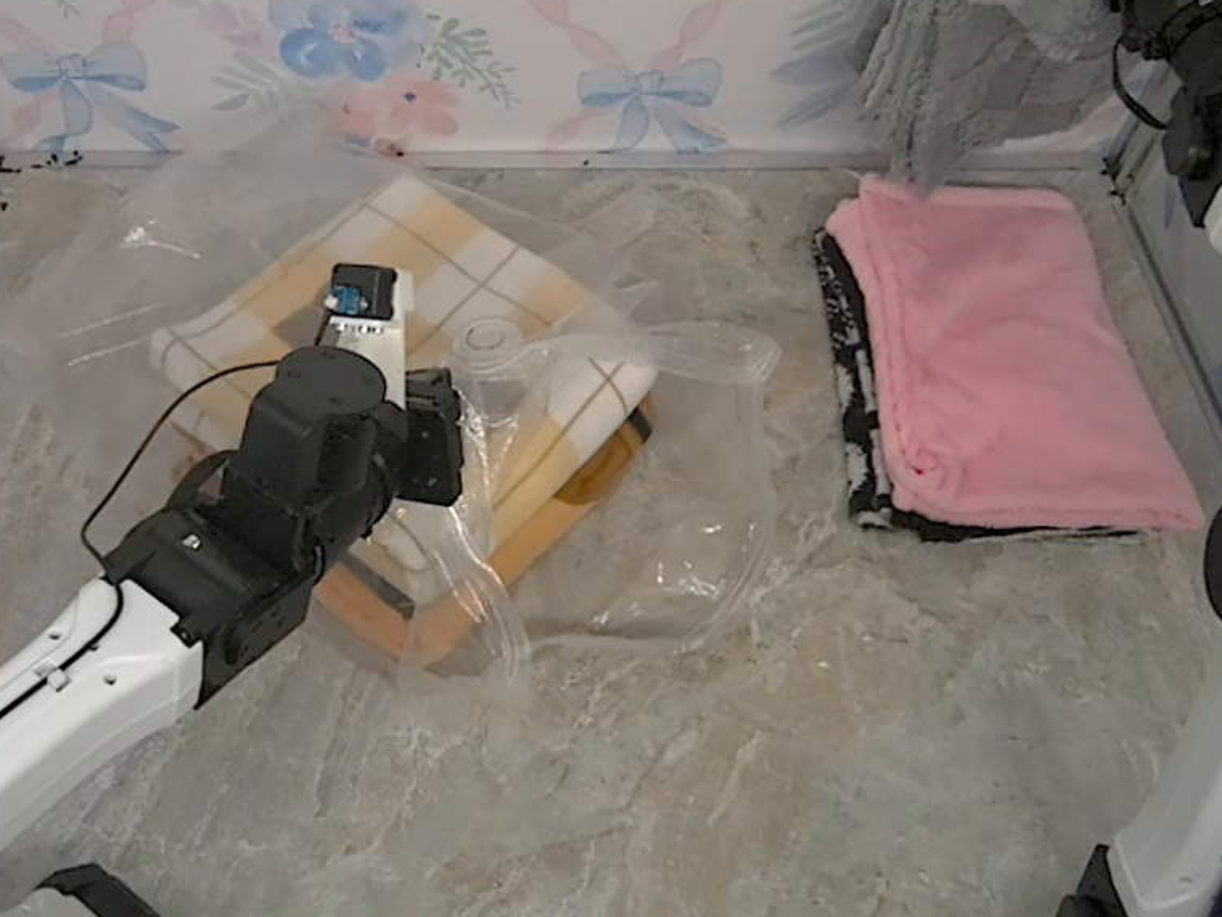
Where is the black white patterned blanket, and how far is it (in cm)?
(843, 298), 108.5 cm
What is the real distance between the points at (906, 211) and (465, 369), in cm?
52.2
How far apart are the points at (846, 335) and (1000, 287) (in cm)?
13.7
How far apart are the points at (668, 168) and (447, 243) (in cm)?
33.4
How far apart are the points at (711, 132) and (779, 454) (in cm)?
38.5
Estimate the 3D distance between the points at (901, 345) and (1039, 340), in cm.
12.8
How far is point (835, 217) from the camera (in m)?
1.11
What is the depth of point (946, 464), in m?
0.94
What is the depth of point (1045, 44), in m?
0.87
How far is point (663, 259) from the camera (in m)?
1.16
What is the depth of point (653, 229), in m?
1.19
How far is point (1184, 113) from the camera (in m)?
0.70
